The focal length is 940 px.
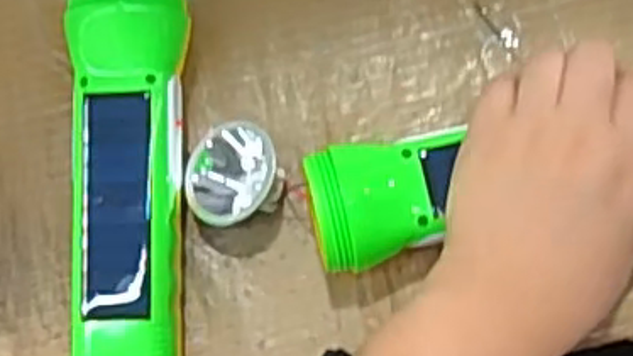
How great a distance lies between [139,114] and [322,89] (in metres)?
0.086

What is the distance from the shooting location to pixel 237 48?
43.5 centimetres

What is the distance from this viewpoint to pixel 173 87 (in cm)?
39.9

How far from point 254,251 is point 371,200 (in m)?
0.072

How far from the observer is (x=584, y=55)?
366mm

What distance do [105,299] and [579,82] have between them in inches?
8.08

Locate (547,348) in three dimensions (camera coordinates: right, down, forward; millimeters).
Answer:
(84, 62, 343)

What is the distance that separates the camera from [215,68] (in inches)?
17.04

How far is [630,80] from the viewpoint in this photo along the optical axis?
36.7cm

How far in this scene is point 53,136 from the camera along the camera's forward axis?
0.428 meters

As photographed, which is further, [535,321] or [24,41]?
[24,41]

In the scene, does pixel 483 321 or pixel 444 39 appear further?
pixel 444 39

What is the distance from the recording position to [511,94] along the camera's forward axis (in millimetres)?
368

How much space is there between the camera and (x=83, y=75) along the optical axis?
0.392 meters

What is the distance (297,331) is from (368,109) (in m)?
0.103

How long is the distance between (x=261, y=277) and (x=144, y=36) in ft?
0.375

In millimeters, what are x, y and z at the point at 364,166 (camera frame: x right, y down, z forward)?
(19, -4, 376)

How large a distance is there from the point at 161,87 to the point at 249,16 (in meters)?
0.066

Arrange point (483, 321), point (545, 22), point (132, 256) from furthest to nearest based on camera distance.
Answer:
point (545, 22) > point (132, 256) > point (483, 321)

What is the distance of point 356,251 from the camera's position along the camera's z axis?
1.214ft

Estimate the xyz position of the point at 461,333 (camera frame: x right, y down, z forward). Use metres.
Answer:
(0.051, 0.055, 0.335)

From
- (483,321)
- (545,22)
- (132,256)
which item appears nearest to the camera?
(483,321)

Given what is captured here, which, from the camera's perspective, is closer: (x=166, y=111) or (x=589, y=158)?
(x=589, y=158)
